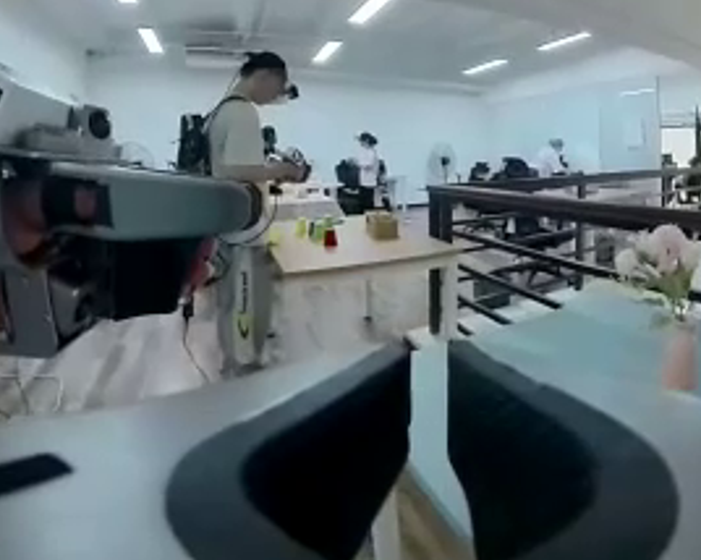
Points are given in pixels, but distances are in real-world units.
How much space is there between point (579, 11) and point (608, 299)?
240.7 cm

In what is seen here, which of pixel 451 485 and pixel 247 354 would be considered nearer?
pixel 451 485

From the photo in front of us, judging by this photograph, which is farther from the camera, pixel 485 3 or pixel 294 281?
pixel 485 3

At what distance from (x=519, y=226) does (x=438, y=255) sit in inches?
67.90

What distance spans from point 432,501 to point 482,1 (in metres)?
2.554

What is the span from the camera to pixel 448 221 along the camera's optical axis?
6.706 feet

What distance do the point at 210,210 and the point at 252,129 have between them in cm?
173.8

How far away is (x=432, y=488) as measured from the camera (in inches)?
20.12

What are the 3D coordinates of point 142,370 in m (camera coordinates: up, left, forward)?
(-0.550, 1.169, 2.267)

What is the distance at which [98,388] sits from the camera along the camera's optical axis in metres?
2.045

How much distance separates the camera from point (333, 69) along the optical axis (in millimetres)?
5371

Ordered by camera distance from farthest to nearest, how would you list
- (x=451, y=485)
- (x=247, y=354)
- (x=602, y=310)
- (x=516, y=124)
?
(x=516, y=124)
(x=247, y=354)
(x=602, y=310)
(x=451, y=485)

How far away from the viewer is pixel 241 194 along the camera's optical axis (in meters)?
0.186

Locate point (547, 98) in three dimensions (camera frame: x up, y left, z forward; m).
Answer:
(2.656, -2.994, 5.019)

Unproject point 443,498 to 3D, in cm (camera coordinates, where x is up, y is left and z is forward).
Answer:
(-28.1, -10.5, 49.3)

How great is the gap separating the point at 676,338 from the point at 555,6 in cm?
255.3

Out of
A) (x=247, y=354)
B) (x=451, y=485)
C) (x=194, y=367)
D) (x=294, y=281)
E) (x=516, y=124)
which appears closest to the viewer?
(x=451, y=485)

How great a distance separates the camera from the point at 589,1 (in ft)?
6.699

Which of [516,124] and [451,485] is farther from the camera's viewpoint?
[516,124]

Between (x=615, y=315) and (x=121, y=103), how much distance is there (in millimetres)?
6407

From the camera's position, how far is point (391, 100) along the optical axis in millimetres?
5435

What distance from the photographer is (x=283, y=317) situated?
2.979 metres

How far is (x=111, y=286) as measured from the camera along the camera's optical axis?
20.3cm
